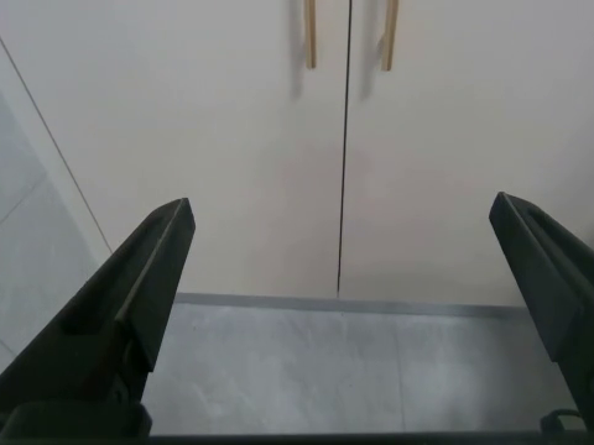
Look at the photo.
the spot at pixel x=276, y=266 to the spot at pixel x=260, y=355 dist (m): 0.233
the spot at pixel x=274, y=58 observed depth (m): 0.472
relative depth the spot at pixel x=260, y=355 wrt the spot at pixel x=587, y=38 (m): 0.434
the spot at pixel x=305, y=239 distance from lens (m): 0.684
